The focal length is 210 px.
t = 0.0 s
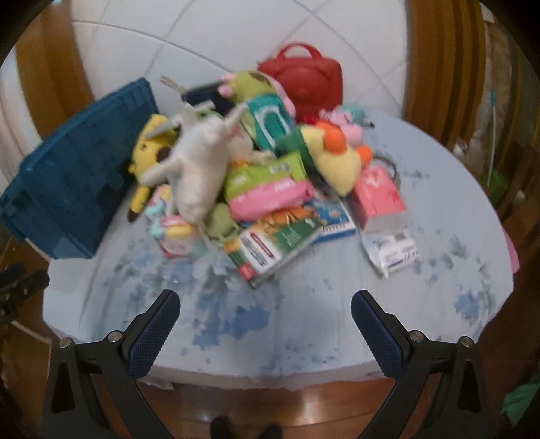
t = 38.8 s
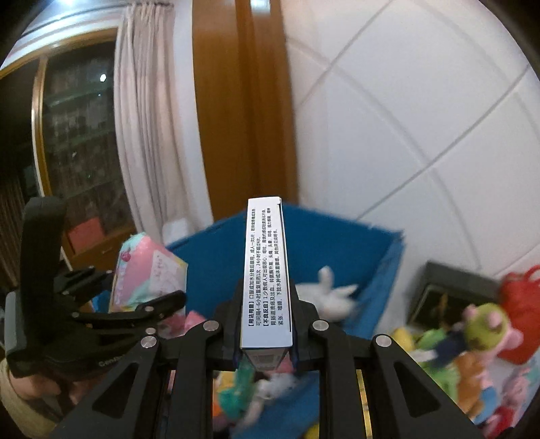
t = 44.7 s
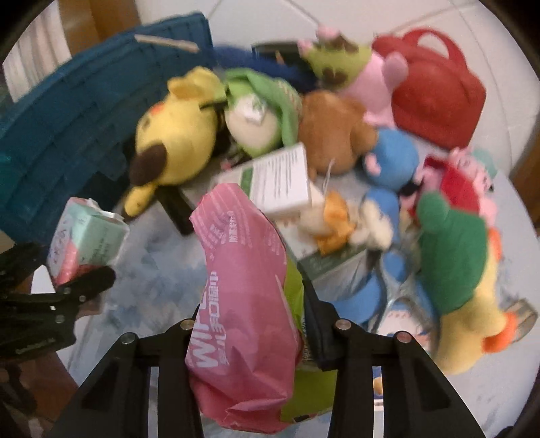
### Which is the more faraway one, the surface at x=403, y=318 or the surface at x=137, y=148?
The surface at x=137, y=148.

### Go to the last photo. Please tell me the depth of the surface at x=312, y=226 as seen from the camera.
213 mm.

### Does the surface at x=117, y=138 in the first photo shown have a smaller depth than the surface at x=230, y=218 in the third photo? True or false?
False.

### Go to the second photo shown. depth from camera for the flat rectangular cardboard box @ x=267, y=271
98 mm.

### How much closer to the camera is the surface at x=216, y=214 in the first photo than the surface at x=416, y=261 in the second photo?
195 mm.

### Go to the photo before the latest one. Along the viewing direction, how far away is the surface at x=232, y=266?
528 mm.

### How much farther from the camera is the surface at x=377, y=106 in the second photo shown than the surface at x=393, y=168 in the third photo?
229 mm.

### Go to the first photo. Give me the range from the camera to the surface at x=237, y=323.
276 mm.

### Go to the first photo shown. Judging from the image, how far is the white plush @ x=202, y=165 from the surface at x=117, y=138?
335 mm.

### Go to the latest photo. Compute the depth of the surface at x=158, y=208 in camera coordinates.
327 mm.

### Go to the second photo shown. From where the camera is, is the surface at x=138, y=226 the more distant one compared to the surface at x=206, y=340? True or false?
True.

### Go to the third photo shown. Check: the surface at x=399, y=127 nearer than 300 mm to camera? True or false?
False.

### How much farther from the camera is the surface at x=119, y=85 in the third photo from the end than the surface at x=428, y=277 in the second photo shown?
183 mm.

